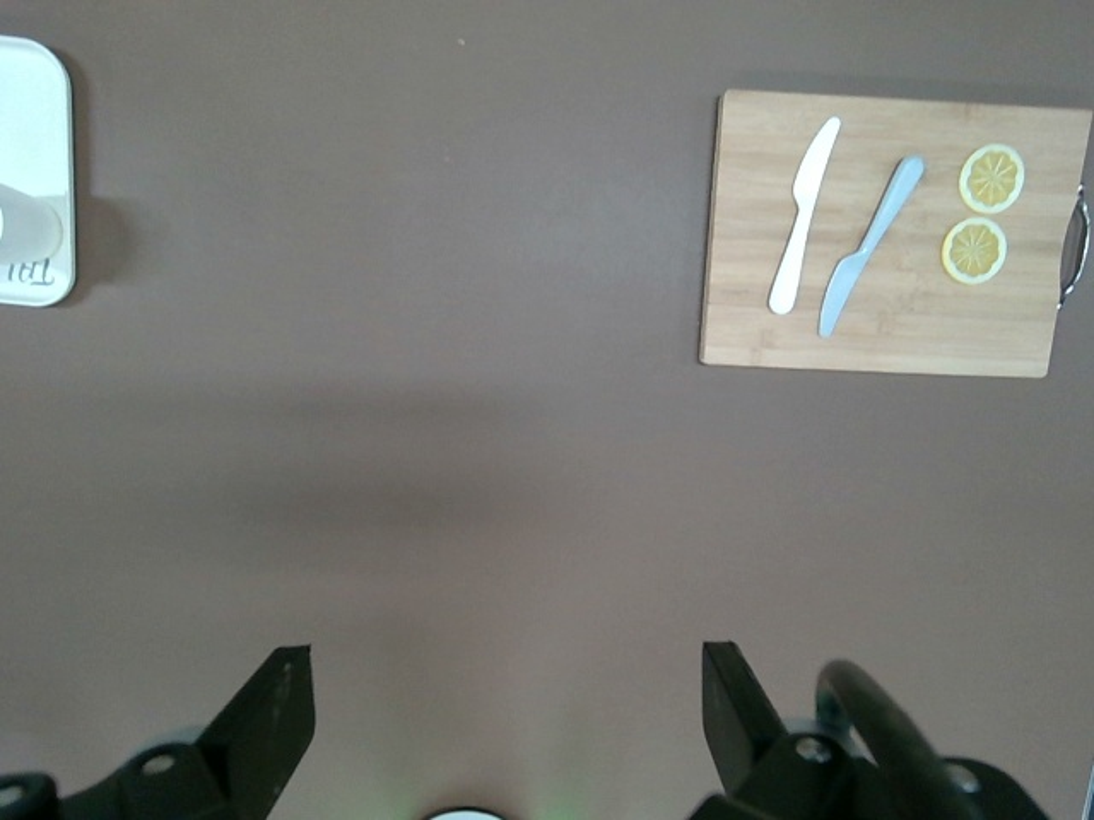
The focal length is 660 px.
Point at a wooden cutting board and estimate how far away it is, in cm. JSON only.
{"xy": [889, 229], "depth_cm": 59.1}
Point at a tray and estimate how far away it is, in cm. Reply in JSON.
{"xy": [29, 101], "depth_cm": 56.0}
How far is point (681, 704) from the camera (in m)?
0.677
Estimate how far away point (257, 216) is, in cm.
58.7
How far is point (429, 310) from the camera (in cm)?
60.5
